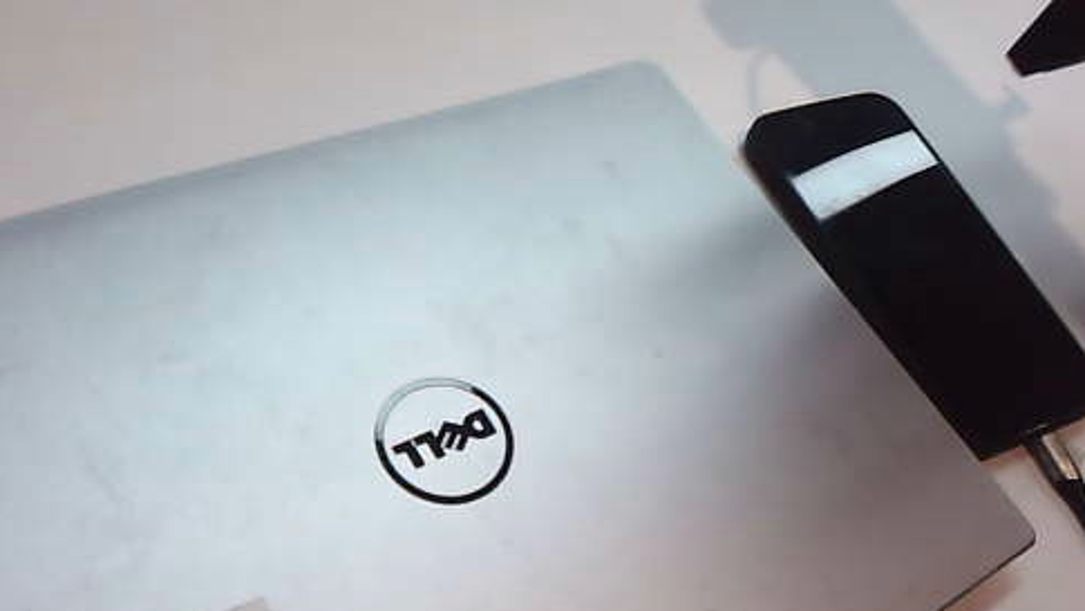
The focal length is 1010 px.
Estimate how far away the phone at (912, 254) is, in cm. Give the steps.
Real size ≈ 16.5 cm
Endpoints: (798, 105), (1049, 431)
Size in the image = √((1049 − 798)² + (431 − 105)²) = 411 px
Distance from the camera = focal length × real size / size in the image = 1010 × 16.5 / 411 = 40.5 cm
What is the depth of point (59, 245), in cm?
28.9
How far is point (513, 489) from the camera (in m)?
0.287
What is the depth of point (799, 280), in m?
0.363
